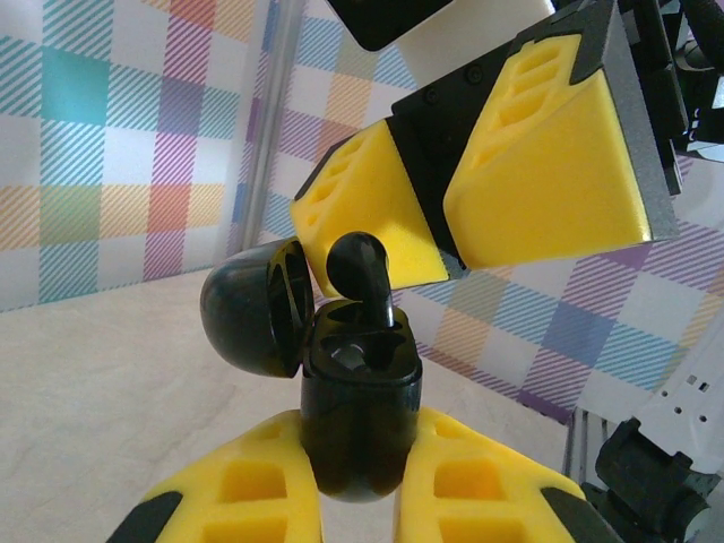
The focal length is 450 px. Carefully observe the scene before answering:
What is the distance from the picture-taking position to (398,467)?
7.1 centimetres

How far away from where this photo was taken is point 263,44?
853 mm

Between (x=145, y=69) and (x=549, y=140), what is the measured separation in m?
0.744

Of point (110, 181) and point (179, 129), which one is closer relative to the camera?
point (110, 181)

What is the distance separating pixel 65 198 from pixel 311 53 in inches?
20.57

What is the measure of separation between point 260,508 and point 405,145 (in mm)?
117

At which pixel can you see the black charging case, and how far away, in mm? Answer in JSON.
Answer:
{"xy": [360, 413], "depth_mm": 66}

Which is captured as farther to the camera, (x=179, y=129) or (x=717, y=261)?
(x=179, y=129)

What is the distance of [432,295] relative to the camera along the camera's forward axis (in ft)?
2.763

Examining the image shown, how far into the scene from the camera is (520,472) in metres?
0.063

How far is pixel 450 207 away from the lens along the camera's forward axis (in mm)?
82

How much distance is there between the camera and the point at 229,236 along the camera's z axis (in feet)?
3.200

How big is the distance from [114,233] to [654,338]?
874mm

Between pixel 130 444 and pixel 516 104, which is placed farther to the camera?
pixel 130 444

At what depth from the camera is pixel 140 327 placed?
25.13 inches

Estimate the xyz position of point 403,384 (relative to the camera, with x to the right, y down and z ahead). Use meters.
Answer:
(0.007, 0.017, 0.066)

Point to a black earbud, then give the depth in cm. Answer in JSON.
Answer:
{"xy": [364, 274], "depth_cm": 8.2}

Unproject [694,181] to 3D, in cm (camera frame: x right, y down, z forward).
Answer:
(48.3, -13.1, 62.7)

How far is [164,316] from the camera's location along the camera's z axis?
2.250 feet
